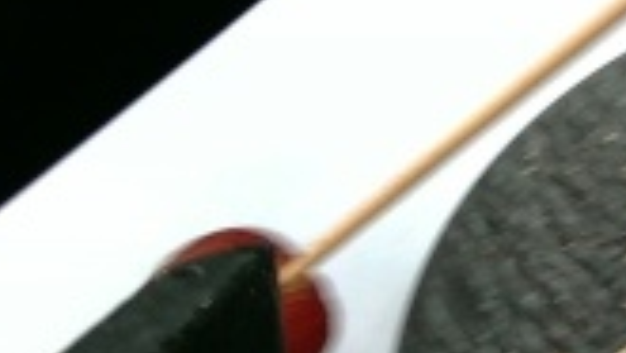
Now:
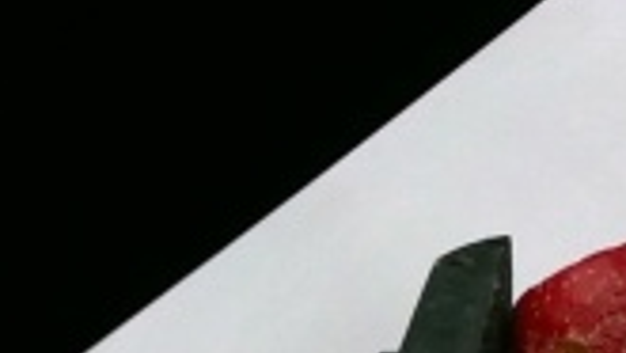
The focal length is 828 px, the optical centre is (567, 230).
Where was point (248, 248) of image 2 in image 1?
[141, 118]
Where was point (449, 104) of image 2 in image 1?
out of view
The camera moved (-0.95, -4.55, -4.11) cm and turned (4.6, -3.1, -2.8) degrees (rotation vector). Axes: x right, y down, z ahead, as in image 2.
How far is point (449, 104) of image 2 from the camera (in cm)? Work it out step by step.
Match in image 1: out of view, so can't triangulate
Depth ≈ 52.1 cm
